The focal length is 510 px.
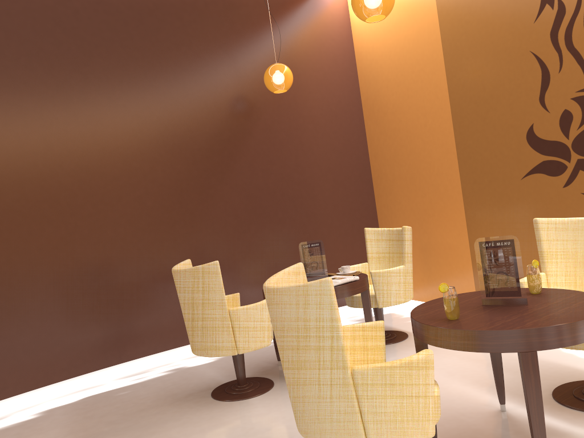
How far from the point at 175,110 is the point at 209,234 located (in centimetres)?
131

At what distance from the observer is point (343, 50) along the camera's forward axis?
609 centimetres

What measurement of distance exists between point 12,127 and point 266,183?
249 cm

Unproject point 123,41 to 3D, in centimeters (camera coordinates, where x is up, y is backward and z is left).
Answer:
(173, -493, 164)

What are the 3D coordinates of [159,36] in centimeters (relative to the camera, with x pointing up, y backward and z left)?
(185, -513, 134)

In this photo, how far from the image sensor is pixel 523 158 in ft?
13.4

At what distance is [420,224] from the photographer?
5.42 metres

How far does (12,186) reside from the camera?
4.26m

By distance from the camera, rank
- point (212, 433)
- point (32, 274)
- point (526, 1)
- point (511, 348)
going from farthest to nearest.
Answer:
point (32, 274) > point (526, 1) > point (212, 433) > point (511, 348)

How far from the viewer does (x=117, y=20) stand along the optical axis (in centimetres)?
491

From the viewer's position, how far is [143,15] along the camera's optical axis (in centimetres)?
506

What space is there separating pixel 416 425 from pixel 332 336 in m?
0.47

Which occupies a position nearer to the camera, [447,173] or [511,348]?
[511,348]

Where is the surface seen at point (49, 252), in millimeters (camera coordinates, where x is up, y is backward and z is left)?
(-291, -4404, 2108)

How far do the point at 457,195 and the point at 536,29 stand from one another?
5.24 ft

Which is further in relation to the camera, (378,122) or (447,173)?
(378,122)

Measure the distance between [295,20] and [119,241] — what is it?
3.20 m

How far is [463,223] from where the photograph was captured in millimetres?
4809

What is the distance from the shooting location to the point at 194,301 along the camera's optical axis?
3499 mm

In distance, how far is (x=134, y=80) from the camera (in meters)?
4.97

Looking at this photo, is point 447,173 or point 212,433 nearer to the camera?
point 212,433

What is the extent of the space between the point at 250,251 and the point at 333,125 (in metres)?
1.81

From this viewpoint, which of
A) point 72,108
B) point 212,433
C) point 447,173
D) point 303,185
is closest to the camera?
point 212,433
